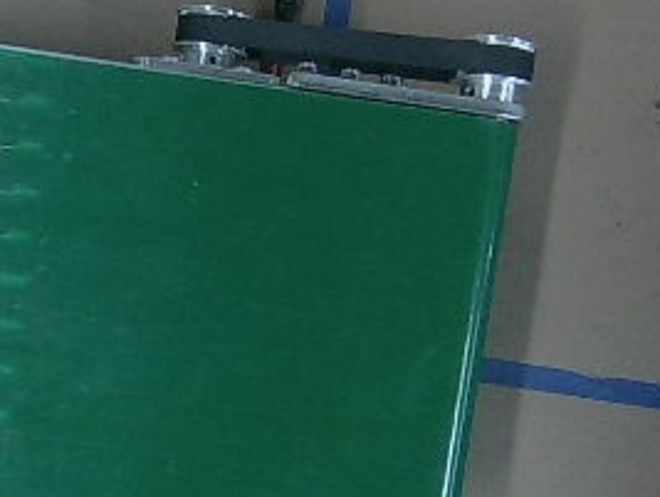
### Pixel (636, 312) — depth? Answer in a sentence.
That's 47.1 cm.

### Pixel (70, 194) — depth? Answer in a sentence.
That's 37.0 cm.

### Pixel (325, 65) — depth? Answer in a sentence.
That's 39.7 cm.

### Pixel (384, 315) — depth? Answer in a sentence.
That's 38.6 cm.

